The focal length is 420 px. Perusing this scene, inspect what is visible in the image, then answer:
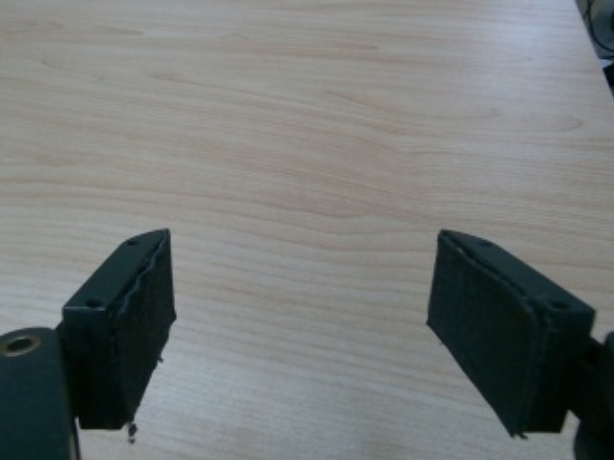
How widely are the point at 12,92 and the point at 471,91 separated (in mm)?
291

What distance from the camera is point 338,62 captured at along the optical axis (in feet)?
0.91

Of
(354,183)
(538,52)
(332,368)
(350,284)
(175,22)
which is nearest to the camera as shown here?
(332,368)

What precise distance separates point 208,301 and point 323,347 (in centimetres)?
4.9

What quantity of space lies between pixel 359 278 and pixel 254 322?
4.7cm

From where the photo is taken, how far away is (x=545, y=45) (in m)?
0.29

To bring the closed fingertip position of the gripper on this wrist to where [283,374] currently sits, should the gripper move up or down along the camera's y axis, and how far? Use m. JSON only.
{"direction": "down", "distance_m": 0.045}

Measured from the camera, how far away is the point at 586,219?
195 millimetres

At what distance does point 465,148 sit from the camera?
22.4cm

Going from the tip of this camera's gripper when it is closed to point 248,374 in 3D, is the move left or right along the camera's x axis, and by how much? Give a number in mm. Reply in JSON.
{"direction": "left", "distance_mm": 19}

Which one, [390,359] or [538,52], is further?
[538,52]

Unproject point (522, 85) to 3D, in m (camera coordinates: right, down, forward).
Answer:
(0.127, -0.086, 0.260)

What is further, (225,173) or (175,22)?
(175,22)

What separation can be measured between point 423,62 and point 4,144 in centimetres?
26.1

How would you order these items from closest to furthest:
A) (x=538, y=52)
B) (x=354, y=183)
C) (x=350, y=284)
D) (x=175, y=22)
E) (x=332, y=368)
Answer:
1. (x=332, y=368)
2. (x=350, y=284)
3. (x=354, y=183)
4. (x=538, y=52)
5. (x=175, y=22)

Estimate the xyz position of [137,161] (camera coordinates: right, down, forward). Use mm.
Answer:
(-91, -37, 216)

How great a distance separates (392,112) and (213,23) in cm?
16.4

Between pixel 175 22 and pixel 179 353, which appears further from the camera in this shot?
pixel 175 22

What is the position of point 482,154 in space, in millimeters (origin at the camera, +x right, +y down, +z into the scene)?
(89, -39, 221)

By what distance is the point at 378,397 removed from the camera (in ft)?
0.47

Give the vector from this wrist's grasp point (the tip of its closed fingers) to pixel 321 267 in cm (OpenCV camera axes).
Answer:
(0.8, 0.9, 6.4)

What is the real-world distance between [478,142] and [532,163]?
0.03 m

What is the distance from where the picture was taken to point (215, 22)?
0.31 m

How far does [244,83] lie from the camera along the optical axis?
0.26 meters

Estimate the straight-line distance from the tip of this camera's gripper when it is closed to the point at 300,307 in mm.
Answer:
58

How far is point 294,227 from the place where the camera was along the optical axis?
19.0 cm

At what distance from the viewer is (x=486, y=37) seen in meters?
0.29
